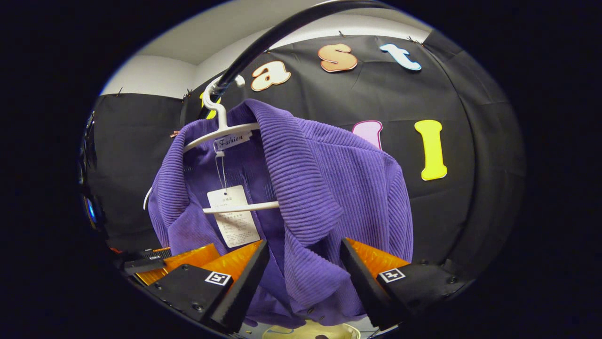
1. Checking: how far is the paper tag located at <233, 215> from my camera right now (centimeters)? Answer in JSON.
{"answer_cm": 16.5}
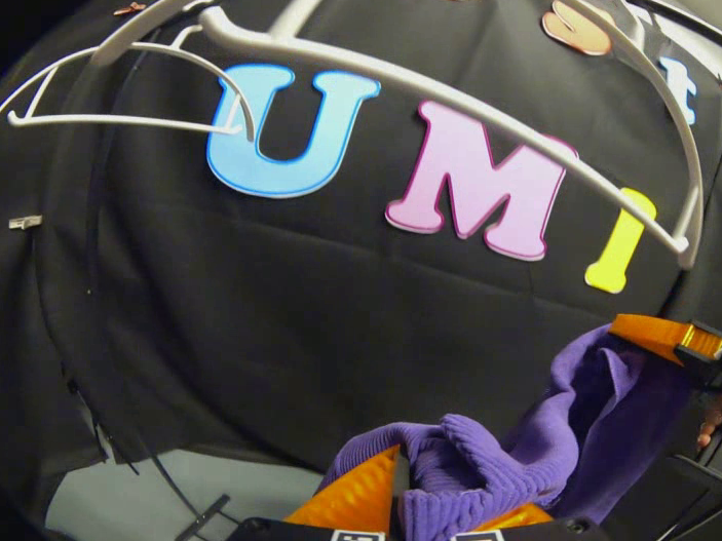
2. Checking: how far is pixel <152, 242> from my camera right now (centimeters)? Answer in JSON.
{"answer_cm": 60.1}
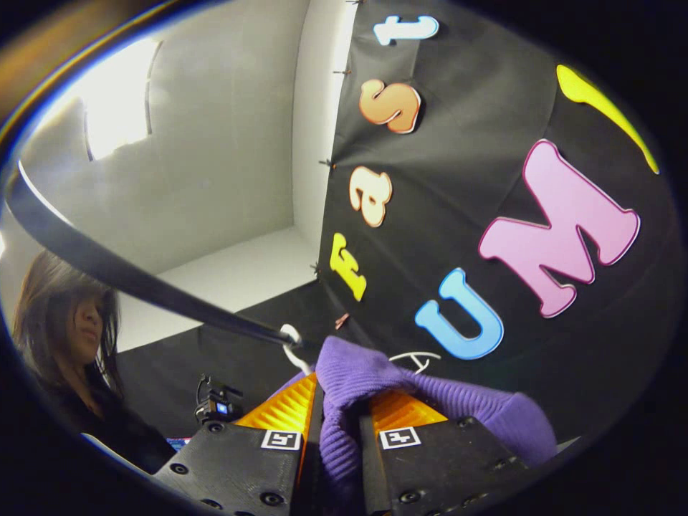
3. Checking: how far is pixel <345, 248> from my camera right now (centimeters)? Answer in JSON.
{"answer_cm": 106.6}
